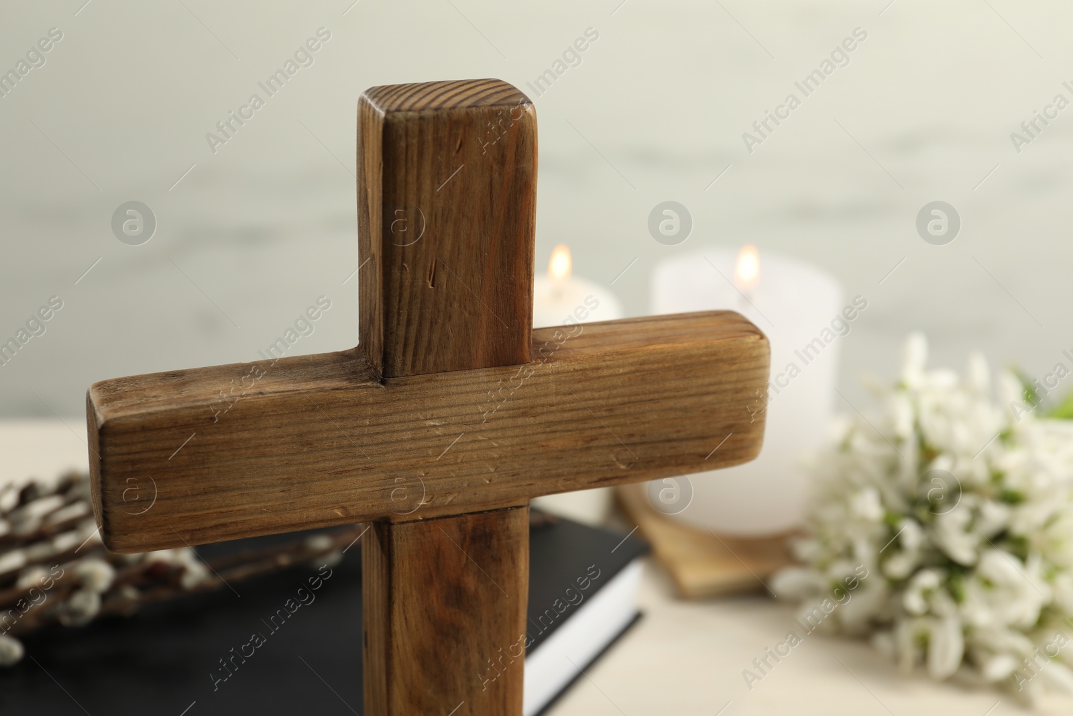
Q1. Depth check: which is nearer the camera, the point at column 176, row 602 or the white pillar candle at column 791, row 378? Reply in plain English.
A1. From the camera's viewpoint, the closer of the point at column 176, row 602 and the white pillar candle at column 791, row 378 is the point at column 176, row 602.

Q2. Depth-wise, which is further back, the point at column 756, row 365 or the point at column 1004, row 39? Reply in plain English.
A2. Between the point at column 756, row 365 and the point at column 1004, row 39, the one lying at greater depth is the point at column 1004, row 39.

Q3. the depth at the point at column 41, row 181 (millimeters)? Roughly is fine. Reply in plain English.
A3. In camera coordinates, the point at column 41, row 181 has a depth of 640 millimeters.

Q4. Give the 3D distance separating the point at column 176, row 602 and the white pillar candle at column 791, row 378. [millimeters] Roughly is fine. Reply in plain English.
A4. Going straight from the point at column 176, row 602 to the white pillar candle at column 791, row 378 covers 218 millimeters.

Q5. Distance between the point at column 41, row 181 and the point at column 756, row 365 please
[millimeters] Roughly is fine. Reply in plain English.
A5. A string stretched from the point at column 41, row 181 to the point at column 756, row 365 would measure 396 millimeters.

